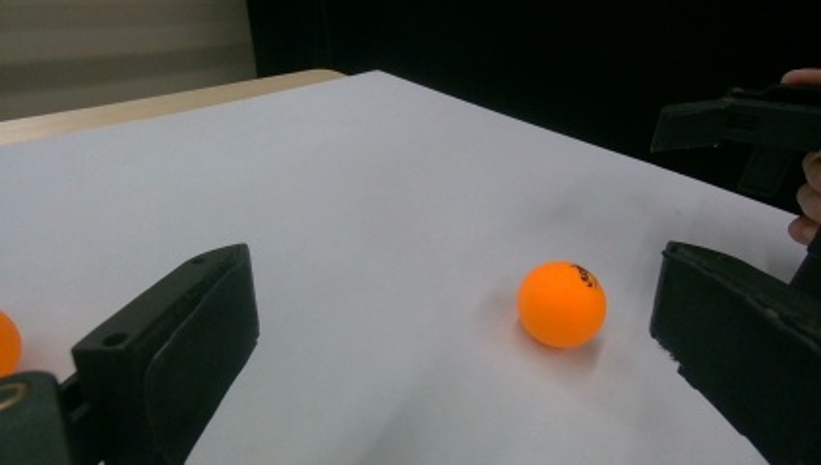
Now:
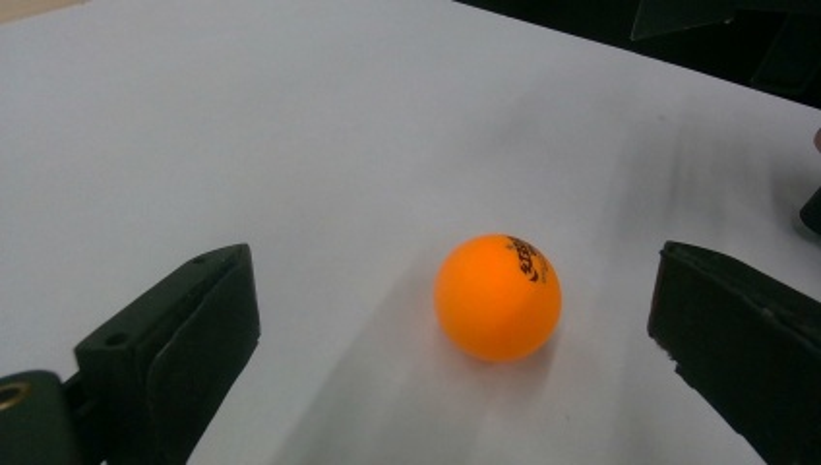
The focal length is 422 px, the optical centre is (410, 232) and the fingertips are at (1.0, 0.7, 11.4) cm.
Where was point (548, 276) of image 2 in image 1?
[599, 287]
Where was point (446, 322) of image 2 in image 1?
[525, 316]
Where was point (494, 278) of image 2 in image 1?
[563, 282]
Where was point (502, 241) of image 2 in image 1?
[566, 263]
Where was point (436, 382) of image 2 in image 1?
[514, 362]
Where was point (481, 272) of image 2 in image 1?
[552, 280]
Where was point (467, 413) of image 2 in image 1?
[535, 386]
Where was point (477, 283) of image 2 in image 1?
[551, 286]
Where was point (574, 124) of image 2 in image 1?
[609, 211]
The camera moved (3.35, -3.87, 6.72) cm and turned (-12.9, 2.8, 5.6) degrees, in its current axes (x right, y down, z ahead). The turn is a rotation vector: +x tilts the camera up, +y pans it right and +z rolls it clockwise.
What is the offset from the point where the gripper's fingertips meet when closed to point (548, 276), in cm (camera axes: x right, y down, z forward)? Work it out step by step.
Match in image 1: (599, 287)
Lens distortion: small
Corrected for the turn = (599, 287) rotated by (12.9, -2.8, -5.6) degrees = (575, 174)
Parallax in y = 174 - 276 = -102 px
Pixels from centre = 174 - 232 = -58 px
Depth = (focal length * move down - pixels from centre * move ahead) / parallax = (422 * (-3.87) - (-58) * 6.72) / (-102) = (-1633.14 - (-389.76)) / (-102) = -1243.38 / (-102) = 12.2 cm
Right of the camera = (x - centre x) * depth / focal length = (548 - 410) * 12.2 / 422 = 4.0 cm
Down from the camera = (y - centre y) * depth / focal length = (276 - 232) * 12.2 / 422 = 1.3 cm
From the fingertips = (right, down, depth) - fingertips = (4.0, 1.3, 12.2) - (1.0, 0.7, 11.4) = (3.0, 0.6, 0.8) cm
Is that point where the fingertips would close? maybe
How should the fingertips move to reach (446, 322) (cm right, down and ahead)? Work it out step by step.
Match in image 1: (525, 316)
Lens distortion: small
Corrected for the turn = (525, 316) rotated by (12.9, -2.8, -5.6) degrees = (504, 209)
Parallax in y = 209 - 322 = -113 px
Pixels from centre = 209 - 232 = -23 px
Depth = (focal length * move down - pixels from centre * move ahead) / parallax = (422 * (-3.87) - (-23) * 6.72) / (-113) = (-1633.14 - (-154.56)) / (-113) = -1478.58 / (-113) = 13.1 cm
Right of the camera = (x - centre x) * depth / focal length = (446 - 410) * 13.1 / 422 = 1.1 cm
Down from the camera = (y - centre y) * depth / focal length = (322 - 232) * 13.1 / 422 = 2.8 cm
From the fingertips = (right, down, depth) - fingertips = (1.1, 2.8, 13.1) - (1.0, 0.7, 11.4) = (0.1, 2.1, 1.7) cm
Is that point where the fingertips would close? no
